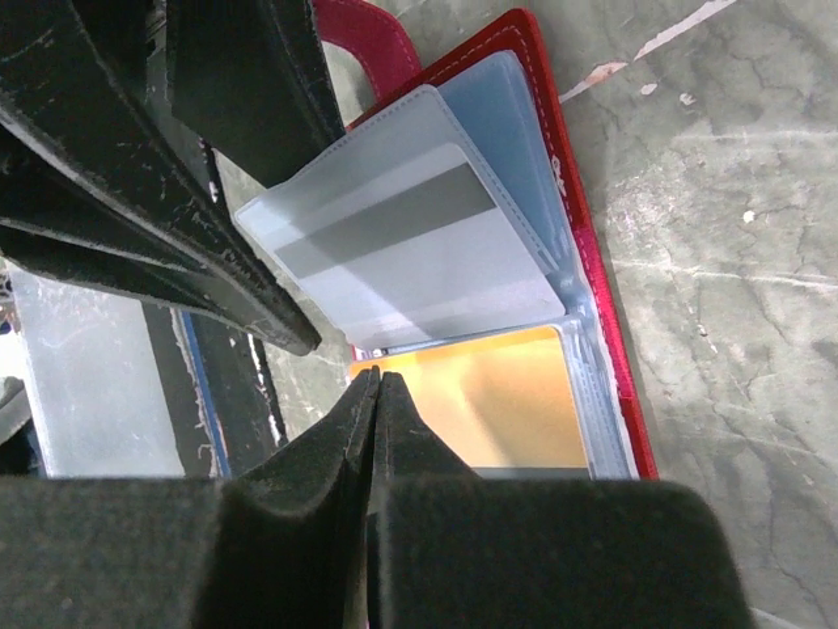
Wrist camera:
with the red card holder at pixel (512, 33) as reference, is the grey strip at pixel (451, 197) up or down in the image down
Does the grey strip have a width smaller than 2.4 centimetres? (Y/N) Y
